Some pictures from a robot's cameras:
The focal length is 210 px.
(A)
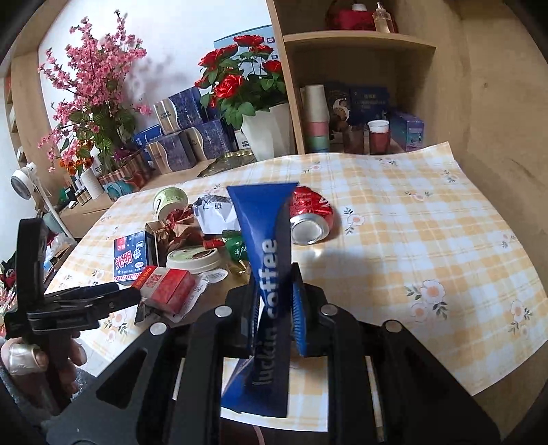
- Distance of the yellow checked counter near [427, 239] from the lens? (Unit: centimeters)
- about 26.9 centimetres
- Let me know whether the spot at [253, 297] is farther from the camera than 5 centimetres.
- yes
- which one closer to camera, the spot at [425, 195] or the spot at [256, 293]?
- the spot at [256, 293]
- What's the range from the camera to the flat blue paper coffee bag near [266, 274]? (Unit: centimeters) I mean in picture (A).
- about 9.0 centimetres
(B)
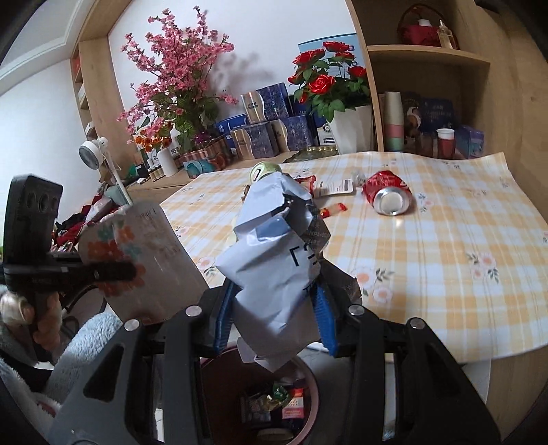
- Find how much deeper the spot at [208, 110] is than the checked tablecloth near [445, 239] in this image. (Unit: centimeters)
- about 87.5 centimetres
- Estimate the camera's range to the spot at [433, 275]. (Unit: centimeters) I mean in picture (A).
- about 22.2 centimetres
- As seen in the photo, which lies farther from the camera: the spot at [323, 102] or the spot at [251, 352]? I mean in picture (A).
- the spot at [323, 102]
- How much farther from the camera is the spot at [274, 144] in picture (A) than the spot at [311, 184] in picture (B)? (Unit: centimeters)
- 16.7 centimetres
